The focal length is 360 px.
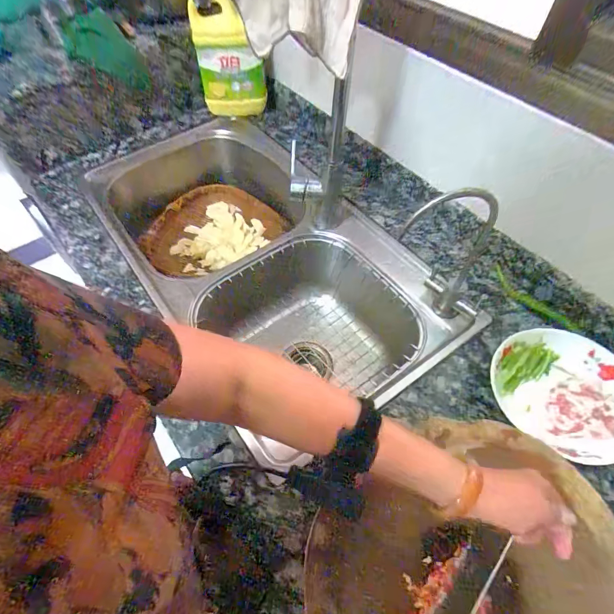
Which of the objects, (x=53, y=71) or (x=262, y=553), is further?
(x=53, y=71)

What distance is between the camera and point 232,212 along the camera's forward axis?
3.328ft

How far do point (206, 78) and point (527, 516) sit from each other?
1.040 m

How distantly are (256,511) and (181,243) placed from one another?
76.3cm

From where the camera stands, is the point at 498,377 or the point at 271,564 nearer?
the point at 271,564

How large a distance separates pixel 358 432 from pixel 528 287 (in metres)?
0.464

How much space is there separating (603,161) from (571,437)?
15.30 inches

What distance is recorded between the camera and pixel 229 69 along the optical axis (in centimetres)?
85.1

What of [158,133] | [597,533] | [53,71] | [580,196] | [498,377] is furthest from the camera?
[158,133]

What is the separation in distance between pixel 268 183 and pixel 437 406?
2.284 ft

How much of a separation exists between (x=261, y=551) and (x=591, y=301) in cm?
58.8

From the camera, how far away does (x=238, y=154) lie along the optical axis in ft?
3.121

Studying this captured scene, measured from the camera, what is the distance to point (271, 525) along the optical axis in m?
0.417

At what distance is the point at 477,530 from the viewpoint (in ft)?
1.169

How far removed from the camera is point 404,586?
35.1cm

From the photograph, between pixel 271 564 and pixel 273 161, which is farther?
pixel 273 161

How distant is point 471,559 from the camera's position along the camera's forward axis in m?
0.346

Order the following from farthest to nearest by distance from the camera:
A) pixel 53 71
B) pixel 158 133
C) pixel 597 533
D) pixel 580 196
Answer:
pixel 158 133 → pixel 53 71 → pixel 580 196 → pixel 597 533

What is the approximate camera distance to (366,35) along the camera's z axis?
1.833 feet

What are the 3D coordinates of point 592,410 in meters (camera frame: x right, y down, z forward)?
(0.365, 0.135, 0.479)

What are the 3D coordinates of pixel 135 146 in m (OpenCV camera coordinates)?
(-0.416, -0.382, 0.887)

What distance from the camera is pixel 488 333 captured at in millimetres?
590

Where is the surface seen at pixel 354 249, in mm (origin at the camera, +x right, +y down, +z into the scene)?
(90, -109, 725)
